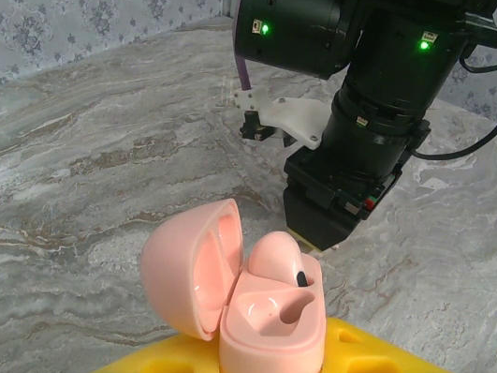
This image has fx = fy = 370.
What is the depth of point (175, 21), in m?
0.681
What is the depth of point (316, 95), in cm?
54.3
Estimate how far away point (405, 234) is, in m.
0.361
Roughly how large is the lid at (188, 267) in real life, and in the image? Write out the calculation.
True span ≈ 2.6 cm
Endpoints: (166, 321), (216, 201)
Span in pixels = √((216 - 166)² + (321 - 201)²) = 130 px
